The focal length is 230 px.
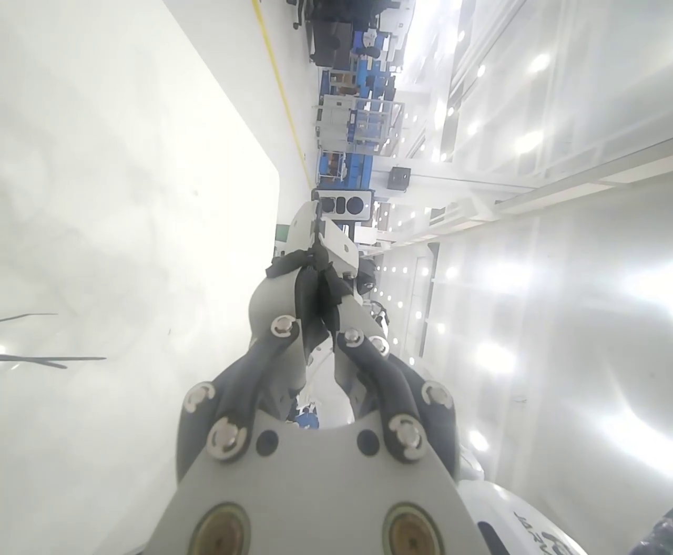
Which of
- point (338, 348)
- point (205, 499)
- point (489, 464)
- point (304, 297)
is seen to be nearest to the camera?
point (205, 499)

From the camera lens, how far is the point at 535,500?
3340 millimetres

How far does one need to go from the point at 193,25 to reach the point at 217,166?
55.03 inches

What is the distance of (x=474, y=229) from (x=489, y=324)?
6.491 ft

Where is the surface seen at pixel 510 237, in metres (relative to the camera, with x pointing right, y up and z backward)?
(3.378, 0.686, -4.255)

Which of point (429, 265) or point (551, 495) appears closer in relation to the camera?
point (551, 495)

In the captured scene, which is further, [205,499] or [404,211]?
[404,211]

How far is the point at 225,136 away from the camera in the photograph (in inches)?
16.46

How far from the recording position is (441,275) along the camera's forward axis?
5.551 meters

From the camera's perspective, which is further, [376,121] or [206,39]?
[376,121]

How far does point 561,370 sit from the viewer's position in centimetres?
329.6

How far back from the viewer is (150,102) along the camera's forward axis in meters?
0.258

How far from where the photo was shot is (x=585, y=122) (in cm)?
345.7

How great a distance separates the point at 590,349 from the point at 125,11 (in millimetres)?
4816

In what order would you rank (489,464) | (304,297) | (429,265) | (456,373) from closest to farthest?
(304,297), (489,464), (456,373), (429,265)

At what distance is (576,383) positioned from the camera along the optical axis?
3.148m

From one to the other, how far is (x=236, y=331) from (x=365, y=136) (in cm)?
498.6

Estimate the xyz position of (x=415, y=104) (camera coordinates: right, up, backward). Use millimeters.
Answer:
(1990, 3712, -5088)

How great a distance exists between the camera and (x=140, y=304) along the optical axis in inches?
10.86

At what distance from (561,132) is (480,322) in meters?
3.356

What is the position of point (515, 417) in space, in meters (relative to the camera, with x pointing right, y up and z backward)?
(3.049, -2.255, -3.735)

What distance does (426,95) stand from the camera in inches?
198.03

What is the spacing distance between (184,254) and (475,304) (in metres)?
5.415
